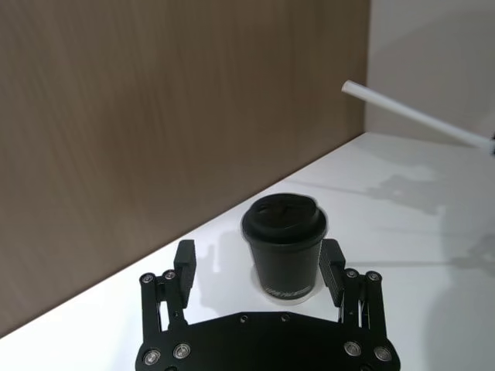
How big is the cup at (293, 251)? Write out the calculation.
True size ≈ 11.5 cm
Edge pixels: (273, 195), (308, 293)
Size in the image = √((308 − 273)² + (293 − 195)²) = 104 px
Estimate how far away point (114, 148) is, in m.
0.37
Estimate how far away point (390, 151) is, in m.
0.68
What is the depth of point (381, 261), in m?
0.38
